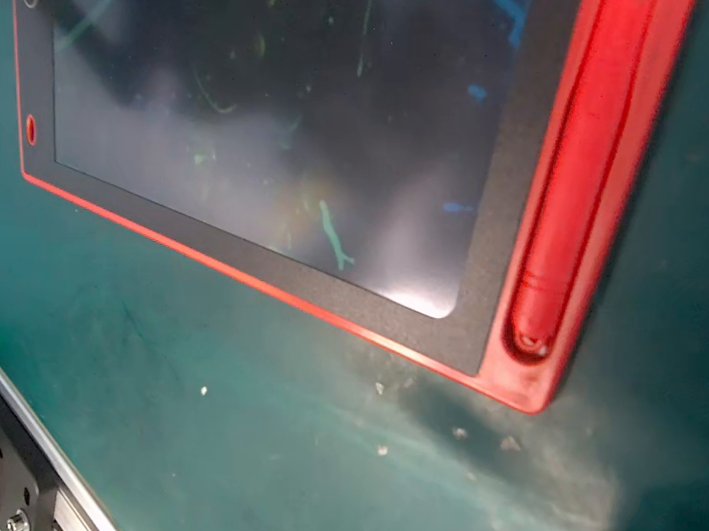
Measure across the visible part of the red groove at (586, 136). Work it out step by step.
True size ≈ 1.7 cm
Edge pixels: (549, 125), (642, 155)
Size in pixels = √((642 - 549)² + (155 - 125)²) = 98 px
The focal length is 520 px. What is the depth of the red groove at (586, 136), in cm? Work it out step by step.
Distance = focal length · true size / size in pixels = 520 · 1.7 / 98 = 9.0 cm
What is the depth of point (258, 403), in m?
0.162
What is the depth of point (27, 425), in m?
0.269
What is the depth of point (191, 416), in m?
0.185
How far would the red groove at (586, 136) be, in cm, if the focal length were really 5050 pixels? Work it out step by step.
Distance = focal length · true size / size in pixels = 5050 · 1.7 / 98 = 87.6 cm
